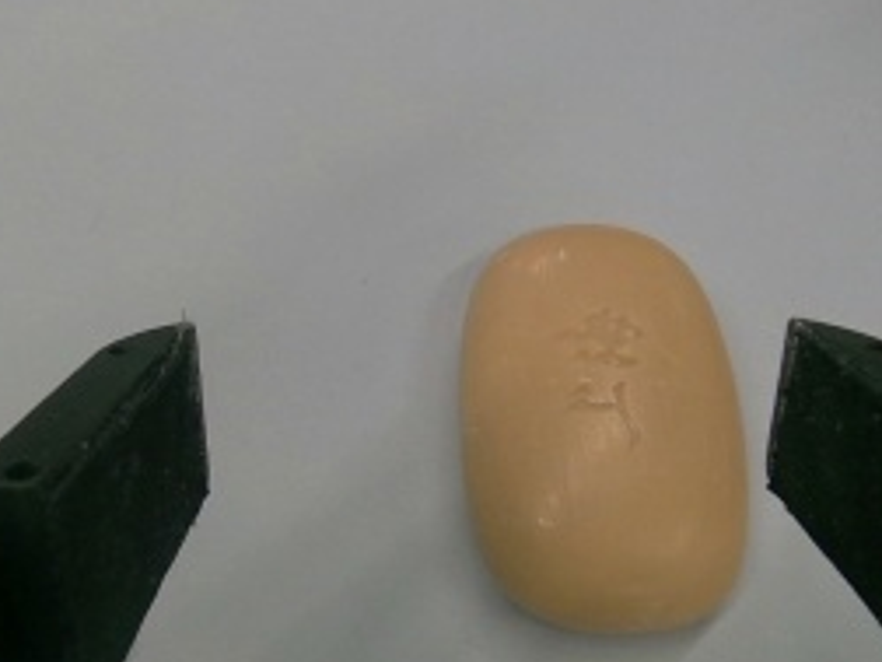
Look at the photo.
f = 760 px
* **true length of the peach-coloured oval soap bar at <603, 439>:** 3.4 in
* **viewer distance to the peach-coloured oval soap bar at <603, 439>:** 5.8 in
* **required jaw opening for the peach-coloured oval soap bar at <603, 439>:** 2.2 in
